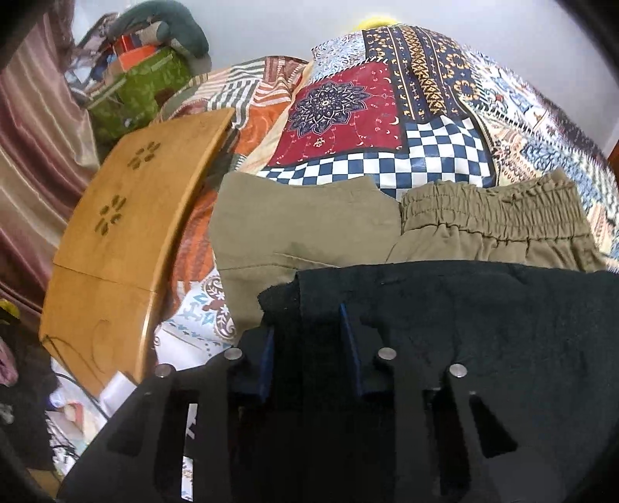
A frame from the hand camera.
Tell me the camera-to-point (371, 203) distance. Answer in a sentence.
From the lens, point (371, 203) is about 167 millimeters away.
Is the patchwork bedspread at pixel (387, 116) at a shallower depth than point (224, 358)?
no
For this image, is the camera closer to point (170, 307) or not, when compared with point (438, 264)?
no
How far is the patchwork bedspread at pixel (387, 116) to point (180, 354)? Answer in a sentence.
The direct distance between the patchwork bedspread at pixel (387, 116) and point (180, 354) works out to 276 millimeters.
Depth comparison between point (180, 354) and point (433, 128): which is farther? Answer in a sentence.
Between point (180, 354) and point (433, 128), the greater distance from the camera belongs to point (433, 128).
